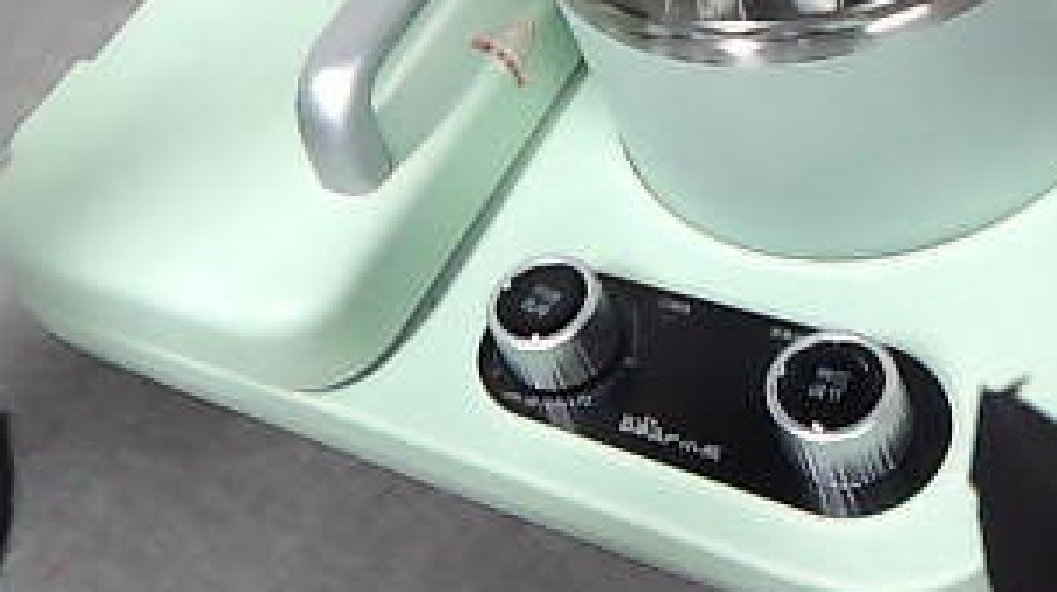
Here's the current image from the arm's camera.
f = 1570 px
- Tell me the distance from the viewpoint to the knob at x=838, y=408. (Unit: m) A rough figure will do. Format: JSON
- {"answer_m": 0.38}
- How wide do my fingers need to spread to hold the knob at x=838, y=408? (Unit: m) A rough figure will do. Format: JSON
- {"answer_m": 0.03}
